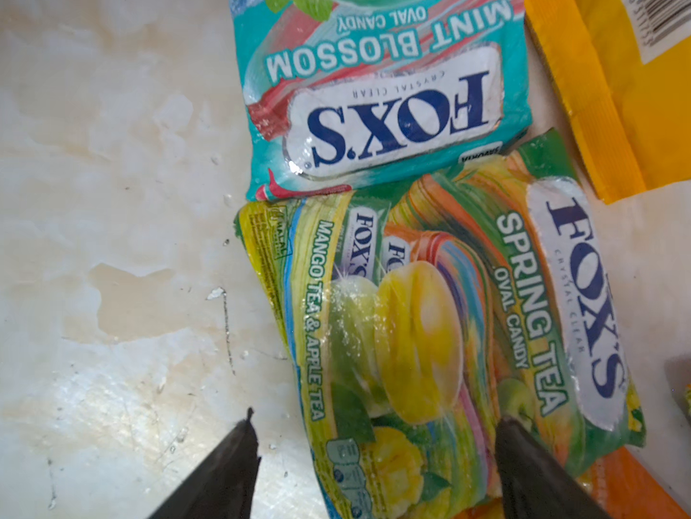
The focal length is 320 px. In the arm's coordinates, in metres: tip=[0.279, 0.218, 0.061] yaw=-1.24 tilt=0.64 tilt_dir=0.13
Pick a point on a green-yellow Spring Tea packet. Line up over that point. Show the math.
Green-yellow Spring Tea packet: at (425, 327)
Spot straight below the gripper: (363, 416)
Offset right in the picture ≈ 0.021 m
Offset up in the picture ≈ 0.028 m
Picture right, in the arm's axes = (cos(yaw), sin(yaw)) = (cos(-1.24), sin(-1.24)) = (0.325, -0.946)
Picture up, in the arm's axes = (-sin(yaw), cos(yaw)) = (0.946, 0.325)
Move = offset right * picture right + offset up * picture up = 0.021 * (0.325, -0.946) + 0.028 * (0.946, 0.325) = (0.033, -0.011) m
Goal = tip + move = (0.279, 0.218) + (0.033, -0.011) = (0.312, 0.207) m
Distance to move = sqrt(0.033^2 + (-0.011)^2) = 0.035 m
Lined up before moving (within 0.02 m)? 0.035 >= 0.02, so no
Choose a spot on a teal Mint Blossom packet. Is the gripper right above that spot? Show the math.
Teal Mint Blossom packet: at (386, 92)
Spot straight below the gripper: (363, 416)
Offset right in the picture ≈ 0.009 m
Offset up in the picture ≈ 0.111 m
Picture right, in the arm's axes = (cos(yaw), sin(yaw)) = (cos(-1.24), sin(-1.24)) = (0.325, -0.946)
Picture up, in the arm's axes = (-sin(yaw), cos(yaw)) = (0.946, 0.325)
Move = offset right * picture right + offset up * picture up = 0.009 * (0.325, -0.946) + 0.111 * (0.946, 0.325) = (0.108, 0.028) m
Goal = tip + move = (0.279, 0.218) + (0.108, 0.028) = (0.387, 0.246) m
Distance to move = sqrt(0.108^2 + 0.028^2) = 0.112 m
Lined up (within 0.02 m)? 0.112 >= 0.02, so no
